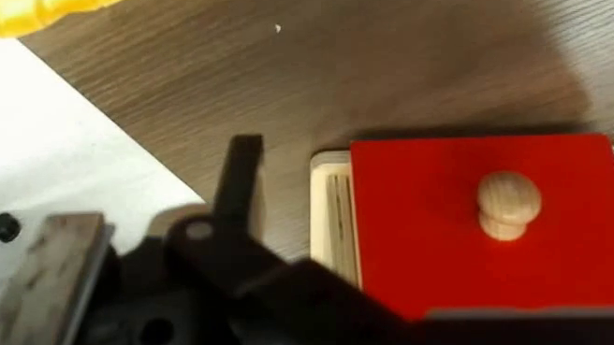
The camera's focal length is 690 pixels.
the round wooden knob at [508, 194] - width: 0.9 inches
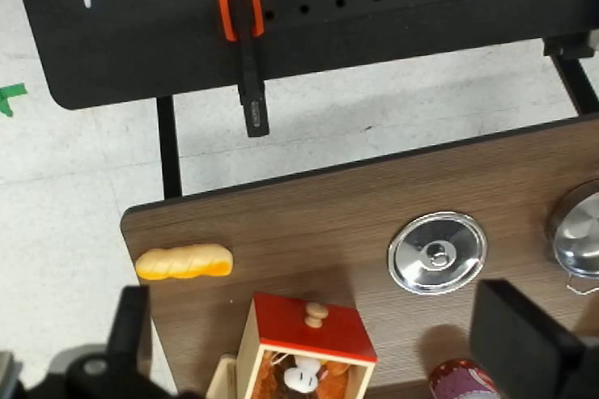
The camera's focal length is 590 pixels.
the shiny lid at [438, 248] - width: 3.7 inches
